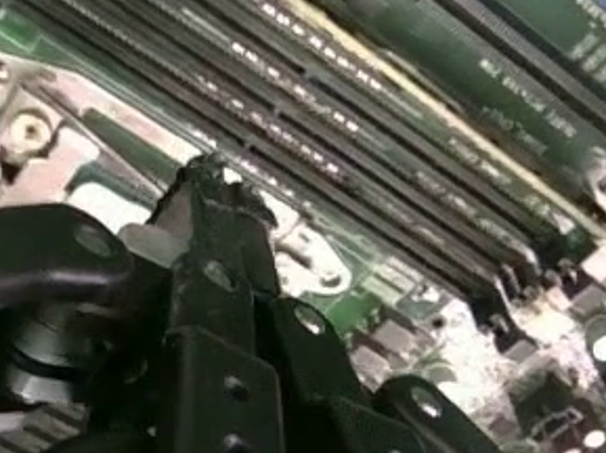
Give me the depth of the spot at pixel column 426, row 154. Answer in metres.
0.192
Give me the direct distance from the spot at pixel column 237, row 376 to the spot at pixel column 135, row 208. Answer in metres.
0.101
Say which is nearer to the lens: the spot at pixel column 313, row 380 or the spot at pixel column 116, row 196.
spot at pixel column 313, row 380
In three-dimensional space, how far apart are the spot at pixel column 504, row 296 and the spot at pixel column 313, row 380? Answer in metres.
0.108
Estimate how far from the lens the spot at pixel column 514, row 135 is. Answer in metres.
0.194
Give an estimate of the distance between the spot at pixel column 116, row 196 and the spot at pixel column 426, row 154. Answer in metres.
0.069
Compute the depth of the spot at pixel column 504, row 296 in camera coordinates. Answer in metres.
0.207
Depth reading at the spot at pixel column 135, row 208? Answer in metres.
0.187
